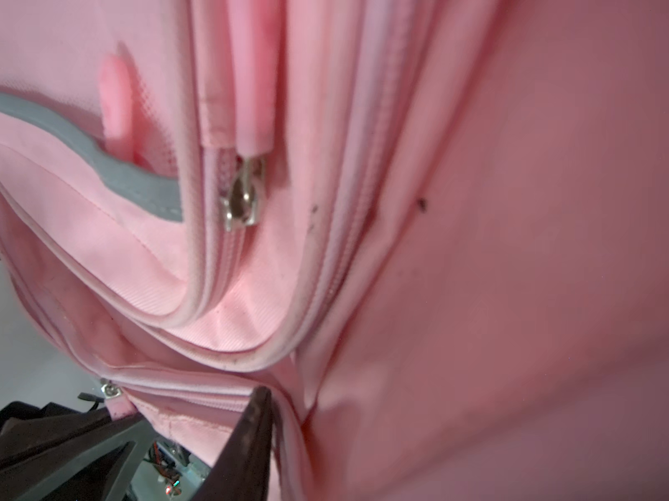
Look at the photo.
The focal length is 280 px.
I'd like the distance from the camera to the spot at pixel (9, 208). Report lengths in millimeters. Just the number. 141
Where along the depth axis is the spot at pixel (237, 313), counting from the camera? Report lengths in millimeters. Just the number. 99
What's the distance between the spot at pixel (150, 203) and the spot at pixel (9, 208)? Report lengths in millimeters. Just the number. 147
Assess if the spot at pixel (113, 453) is at a larger distance from the camera than the spot at pixel (142, 22). (yes/no) Yes
